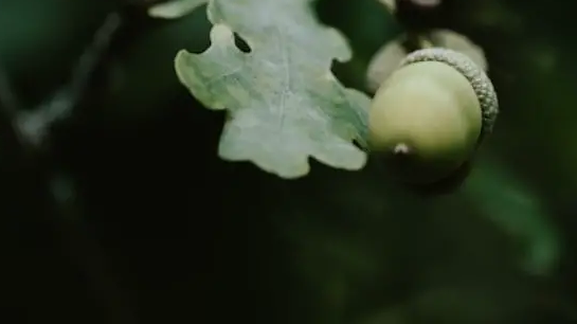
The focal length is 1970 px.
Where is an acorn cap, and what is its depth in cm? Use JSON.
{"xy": [402, 50], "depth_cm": 27.4}
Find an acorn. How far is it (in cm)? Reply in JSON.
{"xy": [431, 114], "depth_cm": 24.0}
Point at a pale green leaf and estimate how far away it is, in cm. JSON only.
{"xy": [274, 69], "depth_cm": 25.6}
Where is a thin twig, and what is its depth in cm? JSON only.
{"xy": [104, 56], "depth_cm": 31.5}
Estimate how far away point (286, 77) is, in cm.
25.3
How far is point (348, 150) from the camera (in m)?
0.242
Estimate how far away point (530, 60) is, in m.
0.396
